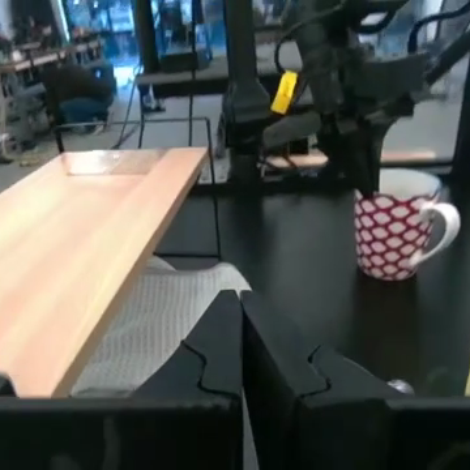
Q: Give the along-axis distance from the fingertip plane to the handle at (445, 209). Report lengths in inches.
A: 11.6 in.
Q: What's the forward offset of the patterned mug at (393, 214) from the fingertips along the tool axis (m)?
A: 0.315 m.
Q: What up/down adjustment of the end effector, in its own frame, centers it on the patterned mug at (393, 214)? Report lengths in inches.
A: 2.7 in down.
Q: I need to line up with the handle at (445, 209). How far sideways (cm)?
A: 22.6 cm to the right.
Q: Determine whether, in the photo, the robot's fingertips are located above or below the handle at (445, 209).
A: Below.
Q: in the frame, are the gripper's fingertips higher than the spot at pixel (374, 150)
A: No.
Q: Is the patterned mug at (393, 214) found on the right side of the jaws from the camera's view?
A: Yes.
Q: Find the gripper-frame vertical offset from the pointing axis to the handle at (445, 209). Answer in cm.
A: 5.6 cm down.
